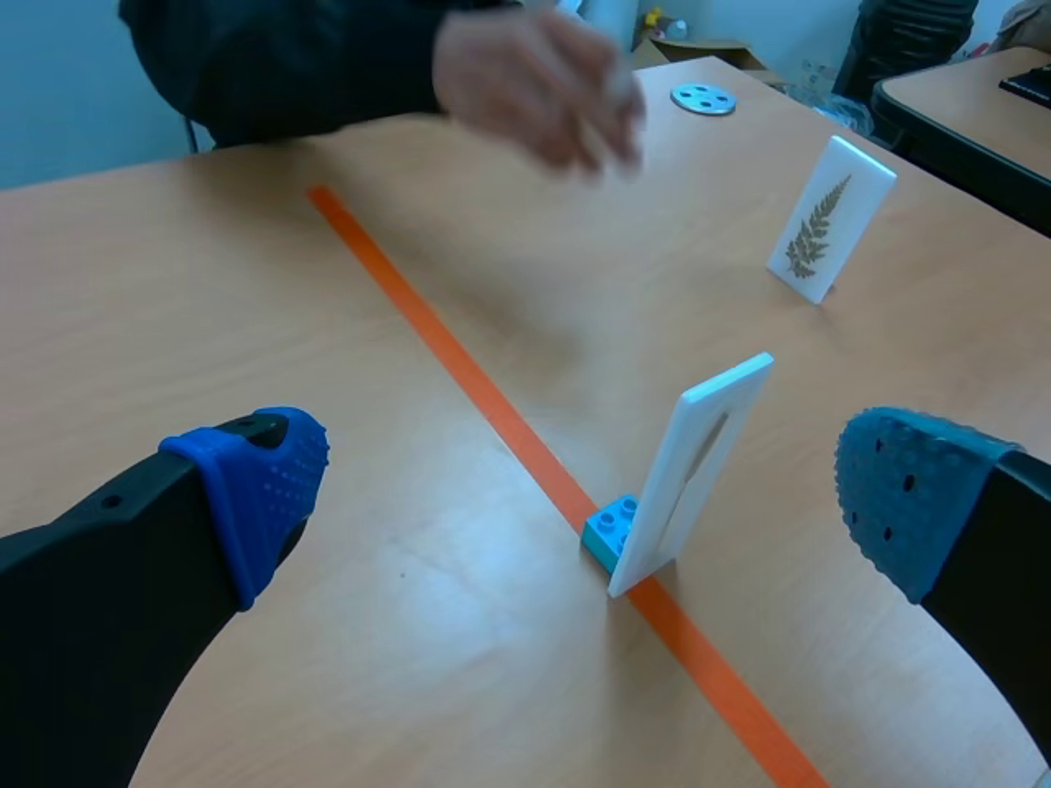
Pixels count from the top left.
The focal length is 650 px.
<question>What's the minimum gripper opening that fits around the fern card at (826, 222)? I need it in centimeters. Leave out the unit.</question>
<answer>5.5</answer>
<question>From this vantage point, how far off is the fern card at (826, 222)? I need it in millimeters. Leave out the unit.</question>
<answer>479</answer>
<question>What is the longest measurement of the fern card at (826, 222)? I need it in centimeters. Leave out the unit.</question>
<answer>10.9</answer>
